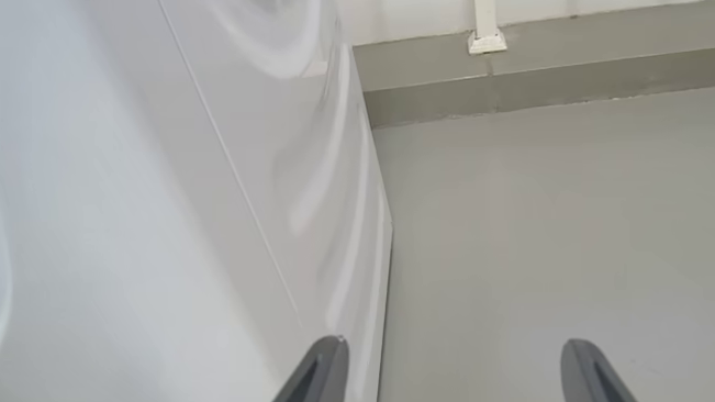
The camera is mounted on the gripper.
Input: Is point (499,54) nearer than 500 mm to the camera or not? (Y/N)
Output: N.
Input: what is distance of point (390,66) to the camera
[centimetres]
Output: 106.4 cm.
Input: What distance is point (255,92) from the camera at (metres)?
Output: 0.328 m.
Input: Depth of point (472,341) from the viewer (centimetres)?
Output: 56.4 cm.
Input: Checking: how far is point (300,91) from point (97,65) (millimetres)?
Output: 207 mm.
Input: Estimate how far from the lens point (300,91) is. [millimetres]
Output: 407 mm.
